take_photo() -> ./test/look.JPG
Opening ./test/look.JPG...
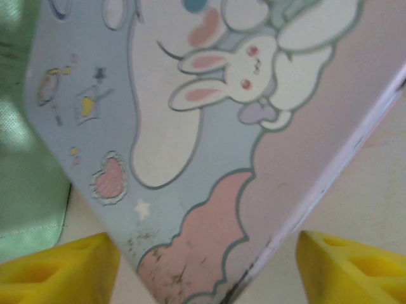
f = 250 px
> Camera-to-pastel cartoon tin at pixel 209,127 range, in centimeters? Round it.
Approximately 6 cm.
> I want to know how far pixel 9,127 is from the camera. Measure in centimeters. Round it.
18 cm from the camera.
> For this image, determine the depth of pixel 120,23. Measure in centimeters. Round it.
I'd estimate 8 cm.
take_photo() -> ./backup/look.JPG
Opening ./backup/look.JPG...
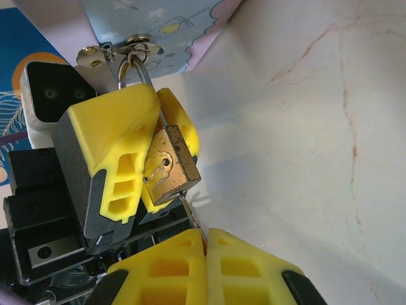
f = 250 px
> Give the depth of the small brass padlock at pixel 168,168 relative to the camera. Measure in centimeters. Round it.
Somewhere near 10 cm.
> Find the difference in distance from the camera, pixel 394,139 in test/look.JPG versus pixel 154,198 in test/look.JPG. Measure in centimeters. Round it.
Estimated 3 cm.
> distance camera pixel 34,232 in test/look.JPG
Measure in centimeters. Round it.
Depth: 23 cm.
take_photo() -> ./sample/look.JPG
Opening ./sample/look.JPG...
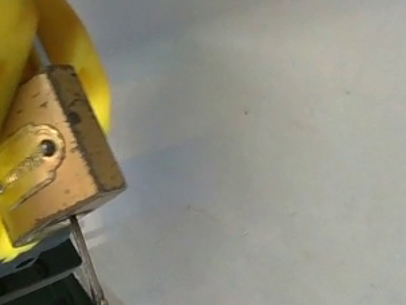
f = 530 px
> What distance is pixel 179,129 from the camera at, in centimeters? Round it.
I'd estimate 16 cm.
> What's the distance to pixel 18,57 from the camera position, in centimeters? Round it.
Approximately 9 cm.
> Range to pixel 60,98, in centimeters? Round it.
Approximately 9 cm.
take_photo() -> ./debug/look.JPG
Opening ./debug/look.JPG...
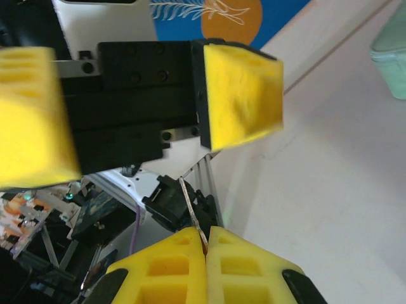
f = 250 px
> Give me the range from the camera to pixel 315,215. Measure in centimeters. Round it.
I'd estimate 36 cm.
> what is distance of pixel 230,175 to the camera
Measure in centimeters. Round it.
Maybe 61 cm.
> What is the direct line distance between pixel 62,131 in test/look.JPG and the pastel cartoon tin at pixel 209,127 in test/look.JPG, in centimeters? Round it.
Approximately 7 cm.
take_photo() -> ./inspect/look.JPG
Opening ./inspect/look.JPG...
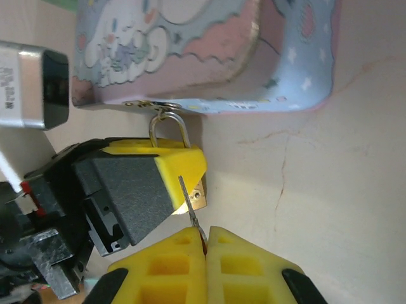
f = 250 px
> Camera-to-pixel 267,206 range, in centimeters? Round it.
That's 15 cm.
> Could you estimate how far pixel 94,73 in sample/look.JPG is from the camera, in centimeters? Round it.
Its depth is about 10 cm.
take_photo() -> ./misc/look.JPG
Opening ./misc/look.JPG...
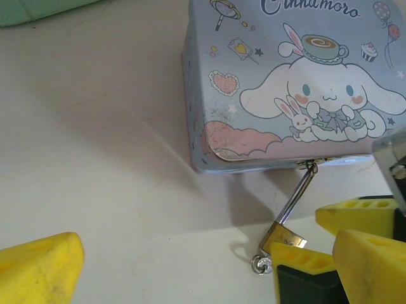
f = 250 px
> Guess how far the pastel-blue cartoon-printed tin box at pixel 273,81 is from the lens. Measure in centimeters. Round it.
17 cm.
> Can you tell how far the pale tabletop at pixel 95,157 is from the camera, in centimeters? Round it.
Maybe 20 cm.
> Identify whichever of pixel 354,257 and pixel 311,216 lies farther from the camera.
It's pixel 311,216.
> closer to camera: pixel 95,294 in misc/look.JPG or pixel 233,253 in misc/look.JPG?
Closer: pixel 95,294 in misc/look.JPG
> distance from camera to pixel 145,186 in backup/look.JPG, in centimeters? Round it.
Approximately 12 cm.
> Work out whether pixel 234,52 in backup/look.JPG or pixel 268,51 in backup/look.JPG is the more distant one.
That's pixel 234,52 in backup/look.JPG.
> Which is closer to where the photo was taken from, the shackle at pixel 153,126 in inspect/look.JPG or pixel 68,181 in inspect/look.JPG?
Pixel 68,181 in inspect/look.JPG, I think.
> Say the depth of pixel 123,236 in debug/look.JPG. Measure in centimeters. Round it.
Somewhere near 83 cm.
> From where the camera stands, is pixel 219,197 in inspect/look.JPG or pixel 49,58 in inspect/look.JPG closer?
Pixel 49,58 in inspect/look.JPG is nearer the lens.
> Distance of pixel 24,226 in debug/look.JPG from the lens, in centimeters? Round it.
Somewhere near 363 cm.
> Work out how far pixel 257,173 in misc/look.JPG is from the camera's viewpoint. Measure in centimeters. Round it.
That's 23 cm.
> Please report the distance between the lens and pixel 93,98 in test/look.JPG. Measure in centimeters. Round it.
That's 8 cm.
